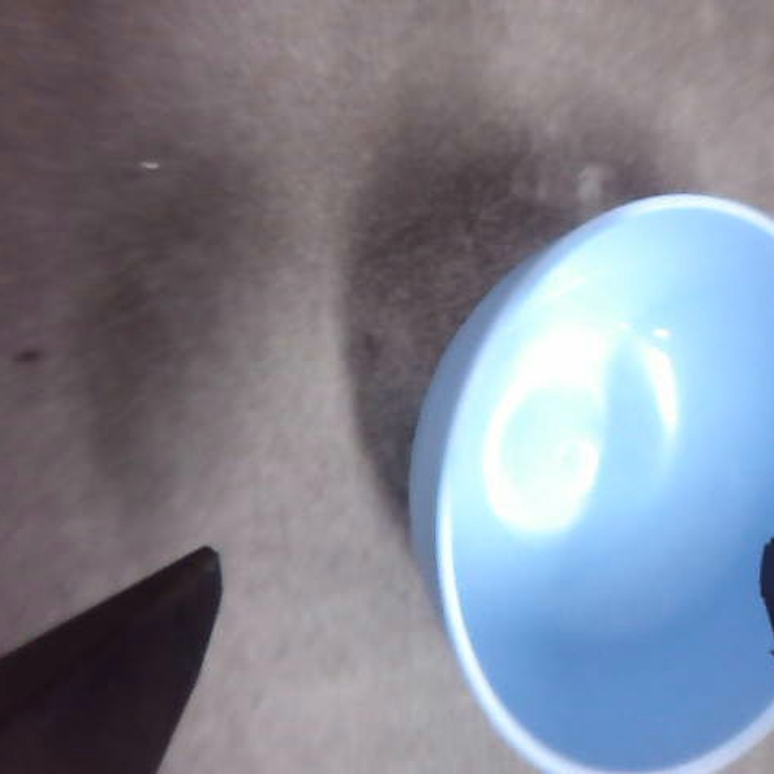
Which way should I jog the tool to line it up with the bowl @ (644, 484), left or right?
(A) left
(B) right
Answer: (B)
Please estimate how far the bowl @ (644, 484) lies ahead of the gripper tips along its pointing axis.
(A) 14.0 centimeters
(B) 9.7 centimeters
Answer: (B)
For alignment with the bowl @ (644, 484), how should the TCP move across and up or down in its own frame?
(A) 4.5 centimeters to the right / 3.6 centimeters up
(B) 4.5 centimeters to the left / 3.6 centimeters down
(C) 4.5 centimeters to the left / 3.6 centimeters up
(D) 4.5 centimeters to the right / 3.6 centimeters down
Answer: (D)
